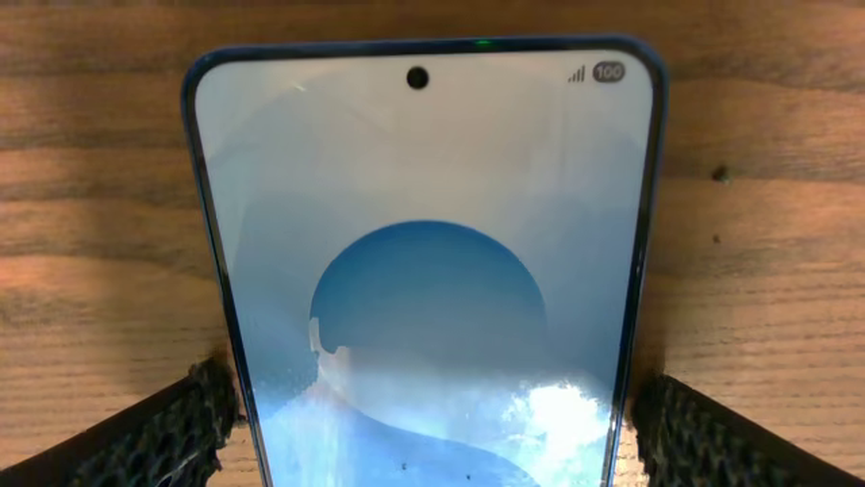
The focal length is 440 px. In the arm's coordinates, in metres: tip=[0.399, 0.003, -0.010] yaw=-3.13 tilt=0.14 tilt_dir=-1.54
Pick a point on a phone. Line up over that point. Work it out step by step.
Phone: pixel (427, 169)
Going straight down, the gripper lands at: (431, 399)
Gap right in the image ≈ -0.001 m
Gap up in the image ≈ 0.051 m
Image right, in the arm's axes = (cos(yaw), sin(yaw)) = (cos(-3.13), sin(-3.13)) = (-1.000, -0.012)
Image up, in the arm's axes = (-sin(yaw), cos(yaw)) = (0.012, -1.000)
Move = gap right · image right + gap up · image up = -0.001 · (-1.000, -0.012) + 0.051 · (0.012, -1.000) = (0.002, -0.051) m
Target = tip + move = (0.399, 0.003) + (0.002, -0.051) = (0.401, -0.048) m
Length of the move = √(0.002² + (-0.051)²) = 0.051 m
Lined up before the move (within 0.02 m)? 0.051 ≥ 0.02, so no
